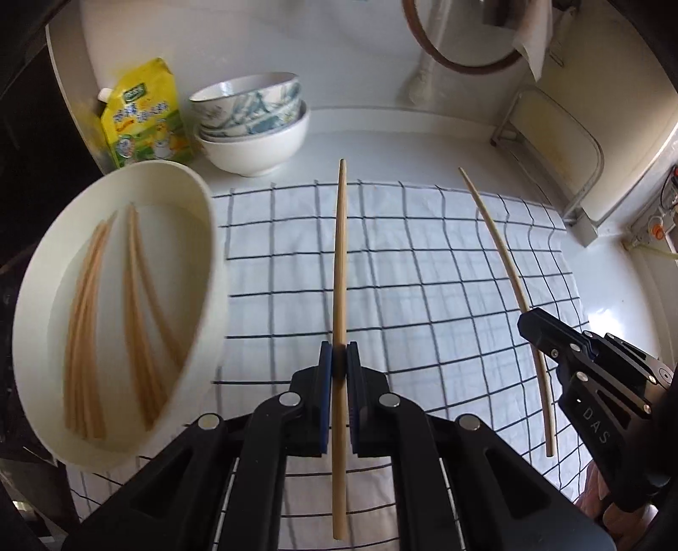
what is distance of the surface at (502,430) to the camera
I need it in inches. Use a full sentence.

In camera coordinates, the surface at (502,430) has a depth of 7.1 inches.

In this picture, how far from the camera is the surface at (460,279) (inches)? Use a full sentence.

The z-distance from the camera to the surface at (460,279) is 9.8 inches.

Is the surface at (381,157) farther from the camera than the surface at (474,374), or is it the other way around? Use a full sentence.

Between the surface at (474,374) and the surface at (381,157), the one that lies farther from the camera is the surface at (381,157).

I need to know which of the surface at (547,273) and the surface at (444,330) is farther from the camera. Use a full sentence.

In terms of distance to the camera, between the surface at (547,273) and the surface at (444,330) the larger belongs to the surface at (547,273).

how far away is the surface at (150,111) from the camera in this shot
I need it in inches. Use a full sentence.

The distance from the camera to the surface at (150,111) comes out to 8.7 inches.

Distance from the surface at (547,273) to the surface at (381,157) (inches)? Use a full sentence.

A string stretched from the surface at (381,157) to the surface at (547,273) would measure 11.0 inches.

